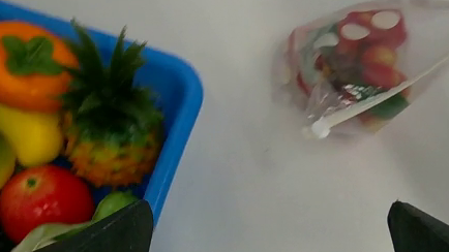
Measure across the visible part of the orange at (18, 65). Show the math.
True span ≈ 7.5 cm
Edge pixels: (4, 103), (34, 25)
Span in pixels = √((34 − 4)² + (103 − 25)²) = 84 px
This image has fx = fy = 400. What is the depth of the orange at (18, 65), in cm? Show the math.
Distance = focal length × true span ÷ span in pixels = 400 × 7.5 ÷ 84 = 35.7 cm
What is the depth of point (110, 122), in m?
0.36
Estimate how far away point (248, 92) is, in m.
0.53
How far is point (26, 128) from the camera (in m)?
0.38
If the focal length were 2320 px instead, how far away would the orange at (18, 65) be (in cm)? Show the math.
Distance = focal length × true span ÷ span in pixels = 2320 × 7.5 ÷ 84 = 207.1 cm
